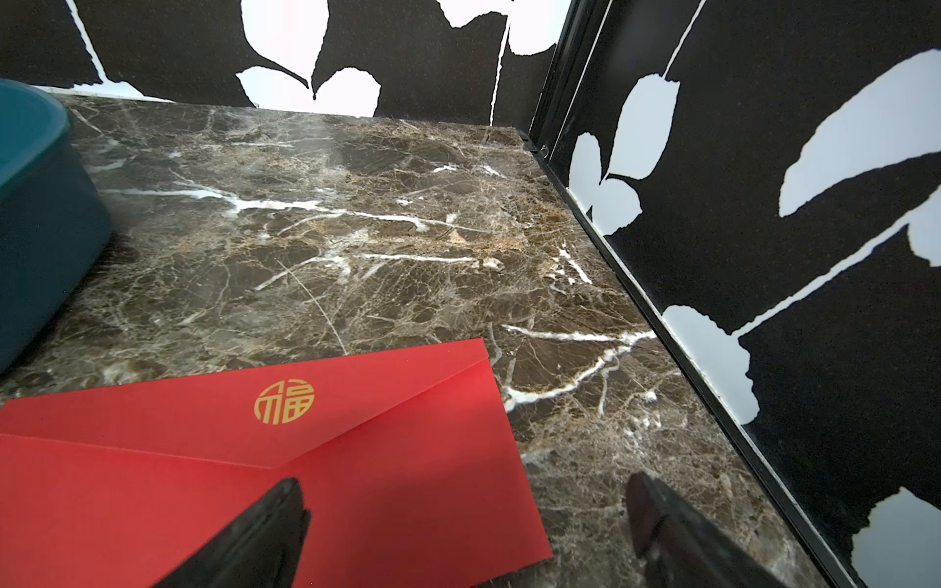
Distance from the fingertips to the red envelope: 147 mm.
